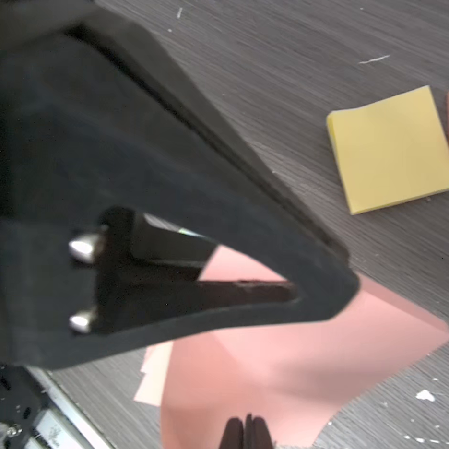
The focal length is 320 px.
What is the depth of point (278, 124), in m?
0.270
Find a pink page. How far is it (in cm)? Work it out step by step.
Location: (285, 372)
Opposite edges: (160, 421), (445, 323)
Apparent size = √((445 − 160)² + (421 − 323)²) = 301 px
Actual size ≈ 9.7 cm
Distance from the camera = focal length × actual size / apparent size = 320 × 9.7 / 301 = 10.3 cm
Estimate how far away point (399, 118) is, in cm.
23.7
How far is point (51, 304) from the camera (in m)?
0.064
